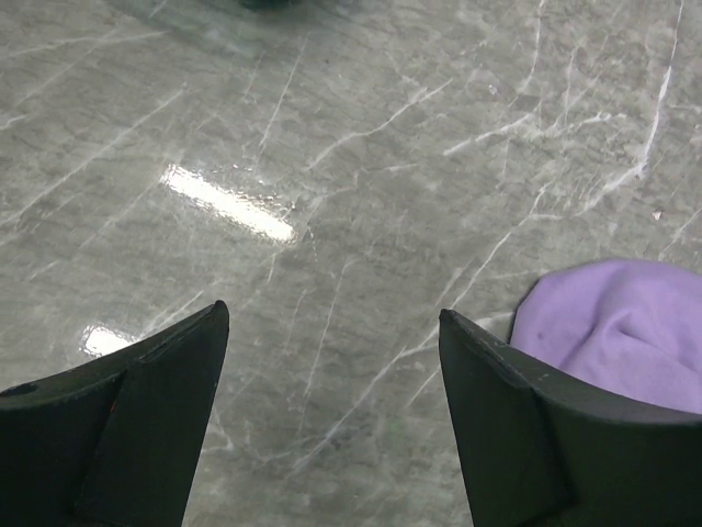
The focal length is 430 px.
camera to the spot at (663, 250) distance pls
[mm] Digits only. 357
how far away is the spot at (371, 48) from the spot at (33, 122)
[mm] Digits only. 224
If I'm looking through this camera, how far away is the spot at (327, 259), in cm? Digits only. 29.5
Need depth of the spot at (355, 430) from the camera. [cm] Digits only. 29.7
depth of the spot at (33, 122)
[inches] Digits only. 10.2
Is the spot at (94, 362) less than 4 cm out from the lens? No.
